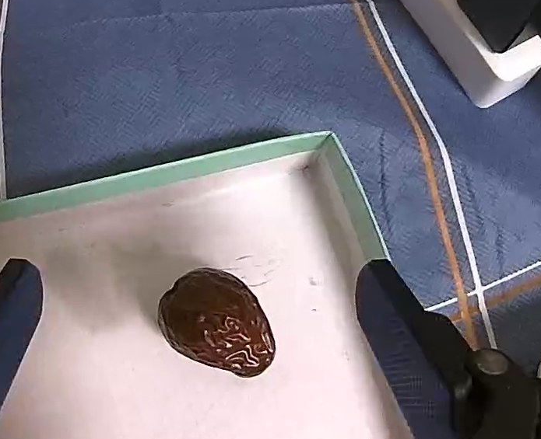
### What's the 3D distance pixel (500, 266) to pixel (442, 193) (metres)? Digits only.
0.045

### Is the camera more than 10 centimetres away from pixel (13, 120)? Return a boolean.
true

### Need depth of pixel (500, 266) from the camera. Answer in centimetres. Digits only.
20.4

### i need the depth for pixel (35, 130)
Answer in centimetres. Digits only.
19.3

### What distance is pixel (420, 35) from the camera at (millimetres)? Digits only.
241

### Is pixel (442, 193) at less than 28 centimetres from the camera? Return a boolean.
true

